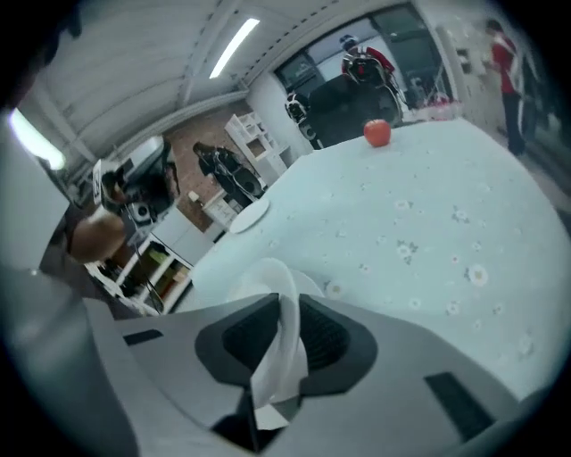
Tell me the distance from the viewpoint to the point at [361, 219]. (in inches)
7.2 in from the camera.
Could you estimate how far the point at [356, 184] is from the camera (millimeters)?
It's 250 mm away.
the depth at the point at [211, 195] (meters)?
2.598 m, roughly.
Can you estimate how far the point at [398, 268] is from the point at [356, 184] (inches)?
About 7.6 in apart.
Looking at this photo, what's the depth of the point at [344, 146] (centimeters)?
44.7 cm from the camera.
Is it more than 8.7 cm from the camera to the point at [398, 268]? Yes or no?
Yes.
